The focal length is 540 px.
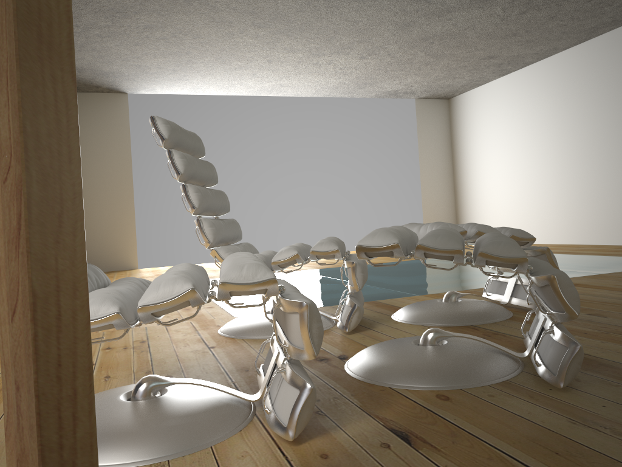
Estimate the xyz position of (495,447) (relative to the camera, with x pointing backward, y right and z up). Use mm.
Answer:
(-1061, 363, -454)

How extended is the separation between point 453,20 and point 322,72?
2.05m

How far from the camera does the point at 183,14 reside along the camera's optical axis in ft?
16.1

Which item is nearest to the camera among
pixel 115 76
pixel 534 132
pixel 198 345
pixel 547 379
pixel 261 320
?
pixel 547 379

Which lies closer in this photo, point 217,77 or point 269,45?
point 269,45

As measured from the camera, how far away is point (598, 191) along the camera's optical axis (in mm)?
6433

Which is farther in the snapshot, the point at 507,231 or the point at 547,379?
the point at 507,231

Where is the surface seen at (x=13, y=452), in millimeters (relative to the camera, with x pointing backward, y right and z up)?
(-583, -322, -254)

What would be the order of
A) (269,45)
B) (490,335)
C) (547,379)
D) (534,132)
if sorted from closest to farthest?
(547,379)
(490,335)
(269,45)
(534,132)

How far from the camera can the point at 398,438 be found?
1135mm

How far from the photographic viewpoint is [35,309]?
1.97ft

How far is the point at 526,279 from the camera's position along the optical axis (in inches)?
98.7

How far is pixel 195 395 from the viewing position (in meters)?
1.33

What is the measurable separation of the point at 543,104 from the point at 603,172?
4.39ft

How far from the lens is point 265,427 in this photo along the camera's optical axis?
1245mm

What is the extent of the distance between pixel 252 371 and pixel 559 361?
91cm

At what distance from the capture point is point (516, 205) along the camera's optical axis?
7789mm

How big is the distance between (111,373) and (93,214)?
5961mm

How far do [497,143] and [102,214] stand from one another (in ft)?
19.0

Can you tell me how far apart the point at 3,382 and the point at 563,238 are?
735 cm

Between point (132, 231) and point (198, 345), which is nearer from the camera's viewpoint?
point (198, 345)

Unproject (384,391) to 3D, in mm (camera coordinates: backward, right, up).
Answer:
(-1455, 198, -470)

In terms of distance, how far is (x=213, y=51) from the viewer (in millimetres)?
5998
